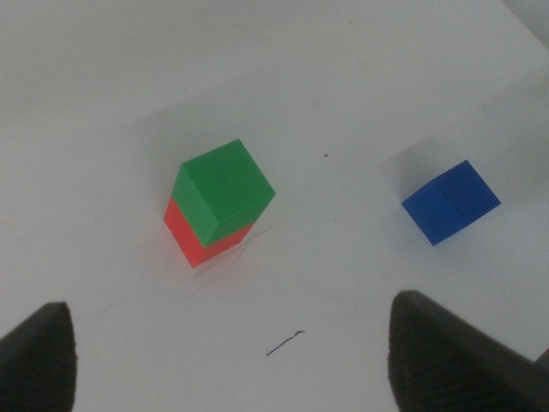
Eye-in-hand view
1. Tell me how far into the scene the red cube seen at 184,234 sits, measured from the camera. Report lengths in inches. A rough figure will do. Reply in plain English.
From where the picture was taken, the red cube seen at 184,234 is about 16 inches away.
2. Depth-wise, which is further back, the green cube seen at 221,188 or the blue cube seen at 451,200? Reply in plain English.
Between the green cube seen at 221,188 and the blue cube seen at 451,200, the greater distance from the camera belongs to the blue cube.
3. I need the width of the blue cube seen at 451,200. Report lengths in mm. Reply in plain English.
The width across the blue cube seen at 451,200 works out to 48 millimetres.
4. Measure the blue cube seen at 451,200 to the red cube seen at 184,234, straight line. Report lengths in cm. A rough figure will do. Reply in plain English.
The actual distance between the blue cube seen at 451,200 and the red cube seen at 184,234 is close to 23 centimetres.
